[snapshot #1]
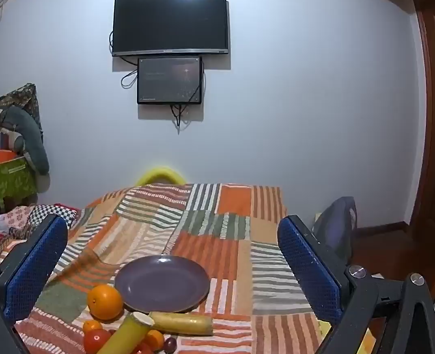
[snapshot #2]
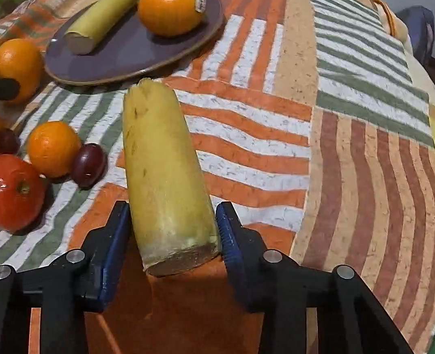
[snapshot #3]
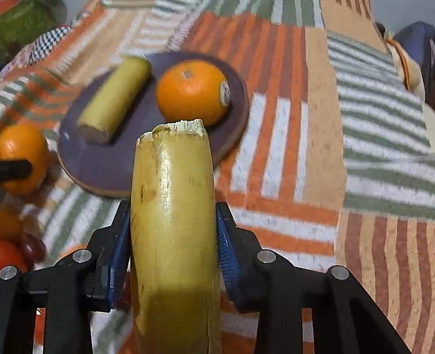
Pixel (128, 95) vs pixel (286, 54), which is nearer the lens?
Pixel (128, 95)
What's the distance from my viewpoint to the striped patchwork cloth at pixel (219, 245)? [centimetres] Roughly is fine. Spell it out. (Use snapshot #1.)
Sixty-seven centimetres
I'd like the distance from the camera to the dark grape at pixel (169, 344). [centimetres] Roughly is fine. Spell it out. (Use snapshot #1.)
Thirty-two centimetres
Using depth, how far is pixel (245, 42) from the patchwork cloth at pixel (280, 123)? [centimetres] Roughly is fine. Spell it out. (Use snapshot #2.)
Nine centimetres
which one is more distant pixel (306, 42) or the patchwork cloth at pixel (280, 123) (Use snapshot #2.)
Pixel (306, 42)
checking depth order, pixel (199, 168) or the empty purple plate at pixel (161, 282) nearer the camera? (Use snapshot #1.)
The empty purple plate at pixel (161, 282)
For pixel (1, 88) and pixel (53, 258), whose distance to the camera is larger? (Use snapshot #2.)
Pixel (1, 88)
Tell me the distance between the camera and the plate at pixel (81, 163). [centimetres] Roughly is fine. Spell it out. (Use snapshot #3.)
Twenty centimetres
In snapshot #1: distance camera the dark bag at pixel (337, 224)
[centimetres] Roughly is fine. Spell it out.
One hundred forty-six centimetres
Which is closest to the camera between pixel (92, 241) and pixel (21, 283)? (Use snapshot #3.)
Pixel (21, 283)
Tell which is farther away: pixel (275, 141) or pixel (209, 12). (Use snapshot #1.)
Pixel (275, 141)
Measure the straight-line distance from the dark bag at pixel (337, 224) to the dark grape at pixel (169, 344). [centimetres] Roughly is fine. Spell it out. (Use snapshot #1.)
One hundred forty-one centimetres
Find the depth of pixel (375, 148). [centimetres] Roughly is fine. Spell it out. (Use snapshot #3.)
Twenty centimetres
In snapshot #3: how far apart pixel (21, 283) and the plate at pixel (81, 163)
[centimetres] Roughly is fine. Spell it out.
Sixteen centimetres
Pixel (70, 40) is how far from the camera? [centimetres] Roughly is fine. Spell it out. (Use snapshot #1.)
One hundred thirty-two centimetres
